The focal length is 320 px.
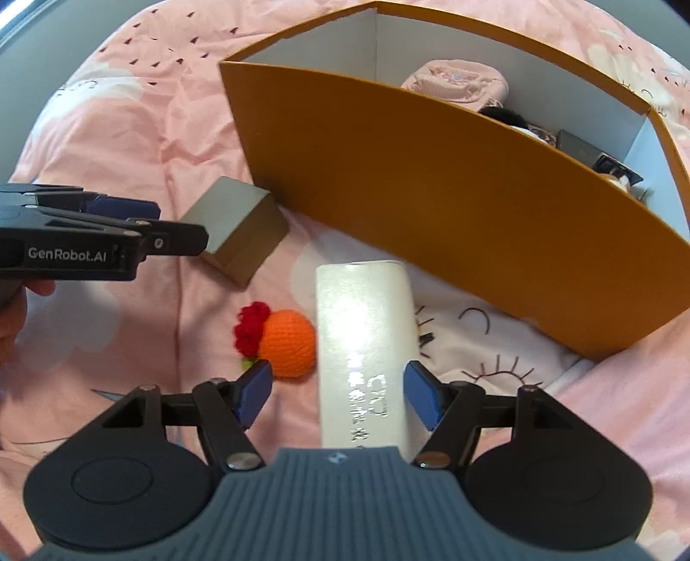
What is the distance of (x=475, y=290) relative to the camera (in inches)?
7.57

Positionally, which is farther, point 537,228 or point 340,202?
point 340,202

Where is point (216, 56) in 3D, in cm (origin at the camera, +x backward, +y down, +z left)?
(-34.5, -33.4, 17.9)

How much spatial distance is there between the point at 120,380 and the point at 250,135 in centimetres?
17.9

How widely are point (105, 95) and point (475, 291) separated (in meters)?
0.402

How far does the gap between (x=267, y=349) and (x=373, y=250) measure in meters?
0.099

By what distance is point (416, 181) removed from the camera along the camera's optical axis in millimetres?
149

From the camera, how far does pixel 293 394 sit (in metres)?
0.195

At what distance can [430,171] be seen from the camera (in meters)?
0.139

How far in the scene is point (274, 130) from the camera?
173 mm

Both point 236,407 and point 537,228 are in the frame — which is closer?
point 236,407

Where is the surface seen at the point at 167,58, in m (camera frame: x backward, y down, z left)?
(-0.327, -0.337, 0.253)

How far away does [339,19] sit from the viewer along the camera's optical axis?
0.700ft

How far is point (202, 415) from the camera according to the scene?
0.240 feet

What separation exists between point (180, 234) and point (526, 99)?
0.322 metres

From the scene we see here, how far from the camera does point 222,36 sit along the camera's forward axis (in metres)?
0.351

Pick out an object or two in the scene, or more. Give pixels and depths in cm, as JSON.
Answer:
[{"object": "gold cube", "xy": [237, 228], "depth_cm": 20.4}, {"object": "white flat box", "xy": [362, 345], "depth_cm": 16.3}, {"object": "orange box", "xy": [453, 202], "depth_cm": 14.6}, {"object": "pink pouch", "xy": [453, 82], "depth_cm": 23.1}]

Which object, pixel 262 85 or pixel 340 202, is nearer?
pixel 262 85
